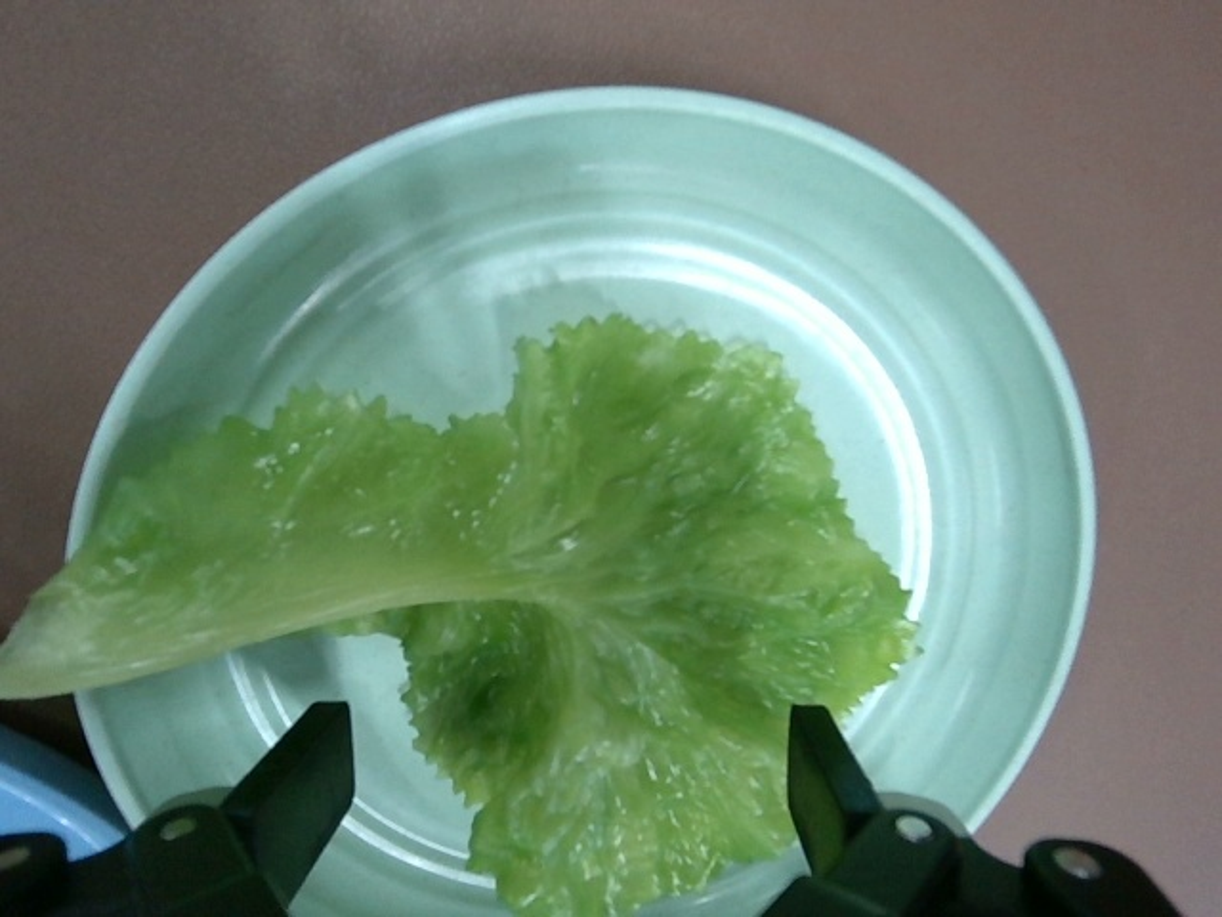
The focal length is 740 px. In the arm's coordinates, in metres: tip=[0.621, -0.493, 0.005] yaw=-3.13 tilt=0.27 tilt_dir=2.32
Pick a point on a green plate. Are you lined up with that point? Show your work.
Green plate: at (732, 218)
Where the gripper would land: (570, 746)
Offset right in the picture: about 0.034 m
Offset up in the picture: about 0.111 m
Picture right, in the arm's axes = (cos(yaw), sin(yaw)) = (cos(-3.13), sin(-3.13)) = (-1.000, -0.012)
Picture up, in the arm's axes = (-sin(yaw), cos(yaw)) = (0.012, -1.000)
Move = offset right * picture right + offset up * picture up = 0.034 * (-1.000, -0.012) + 0.111 * (0.012, -1.000) = (-0.033, -0.111) m
New position = tip + move = (0.621, -0.493) + (-0.033, -0.111) = (0.588, -0.604) m
Distance to move = sqrt((-0.033)^2 + (-0.111)^2) = 0.116 m
Lined up (within 0.02 m)? 0.116 >= 0.02, so no
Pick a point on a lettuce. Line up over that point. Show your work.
Lettuce: at (617, 568)
Where the gripper would land: (570, 746)
Offset right in the picture: about 0.011 m
Offset up in the picture: about 0.046 m
Picture right, in the arm's axes = (cos(yaw), sin(yaw)) = (cos(-3.13), sin(-3.13)) = (-1.000, -0.012)
Picture up, in the arm's axes = (-sin(yaw), cos(yaw)) = (0.012, -1.000)
Move = offset right * picture right + offset up * picture up = 0.011 * (-1.000, -0.012) + 0.046 * (0.012, -1.000) = (-0.010, -0.046) m
New position = tip + move = (0.621, -0.493) + (-0.010, -0.046) = (0.611, -0.539) m
Distance to move = sqrt((-0.010)^2 + (-0.046)^2) = 0.047 m
Lined up before the move (within 0.02 m)? 0.047 >= 0.02, so no
